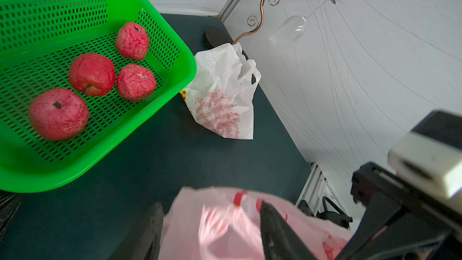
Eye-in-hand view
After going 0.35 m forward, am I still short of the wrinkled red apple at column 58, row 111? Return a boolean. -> false
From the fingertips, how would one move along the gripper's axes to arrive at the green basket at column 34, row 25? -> For the jaws to reach the green basket, they need to travel 0.306 m to the left, 0.084 m up and 0.267 m forward.
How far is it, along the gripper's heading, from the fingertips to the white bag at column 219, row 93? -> Moving straight along its axis, the tool tip reaches the level of the white bag at column 219, row 93 after 0.361 m.
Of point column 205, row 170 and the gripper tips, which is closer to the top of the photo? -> Point column 205, row 170 is closer to the top edge than the gripper tips.
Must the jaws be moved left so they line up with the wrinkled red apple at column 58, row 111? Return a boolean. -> true
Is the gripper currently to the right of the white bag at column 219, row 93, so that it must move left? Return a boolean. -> false
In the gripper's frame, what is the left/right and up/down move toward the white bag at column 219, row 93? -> In the tool frame, pointing the fingers straight at the white bag at column 219, row 93 calls for a shift of 0.017 m to the right and 0.064 m down.
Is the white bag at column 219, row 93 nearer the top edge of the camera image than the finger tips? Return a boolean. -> True.
